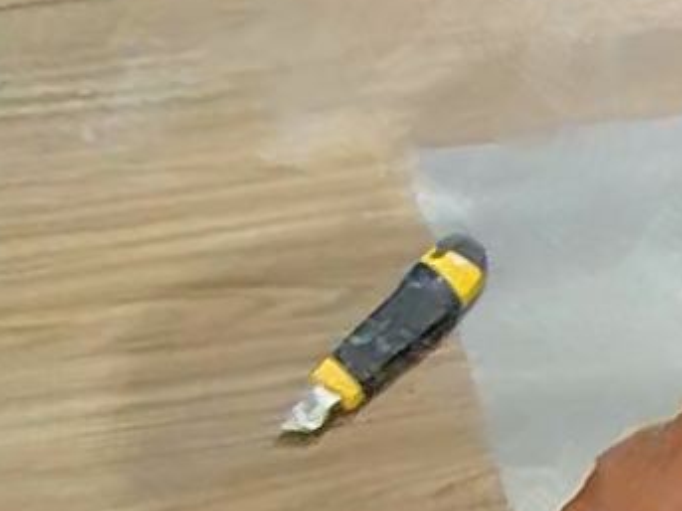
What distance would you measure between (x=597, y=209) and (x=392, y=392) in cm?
18.0

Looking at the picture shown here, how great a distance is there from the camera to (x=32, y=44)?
93.0 centimetres

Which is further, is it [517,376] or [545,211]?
[545,211]

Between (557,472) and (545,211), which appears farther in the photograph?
(545,211)

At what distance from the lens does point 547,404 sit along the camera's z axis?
59.9 cm

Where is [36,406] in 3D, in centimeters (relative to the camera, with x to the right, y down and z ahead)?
(-16.8, 8.4, 64.1)

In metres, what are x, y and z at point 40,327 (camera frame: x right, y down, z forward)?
(-0.178, 0.043, 0.690)

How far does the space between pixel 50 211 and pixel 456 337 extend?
0.31 meters

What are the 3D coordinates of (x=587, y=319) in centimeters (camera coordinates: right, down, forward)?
(13.7, 3.5, 63.3)

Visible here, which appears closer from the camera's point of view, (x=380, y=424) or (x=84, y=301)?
(x=380, y=424)

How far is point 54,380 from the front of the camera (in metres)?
0.66

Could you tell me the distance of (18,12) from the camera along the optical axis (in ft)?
3.16

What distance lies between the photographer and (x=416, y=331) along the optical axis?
0.63 meters

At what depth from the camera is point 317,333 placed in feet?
2.21

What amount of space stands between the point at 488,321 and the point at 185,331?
177 mm

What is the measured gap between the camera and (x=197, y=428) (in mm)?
609

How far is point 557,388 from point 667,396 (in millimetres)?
57

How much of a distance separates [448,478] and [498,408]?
5.5cm

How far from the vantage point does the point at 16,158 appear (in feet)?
2.71

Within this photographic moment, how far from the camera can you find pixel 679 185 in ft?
2.23

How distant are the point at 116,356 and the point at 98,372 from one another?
1.4cm
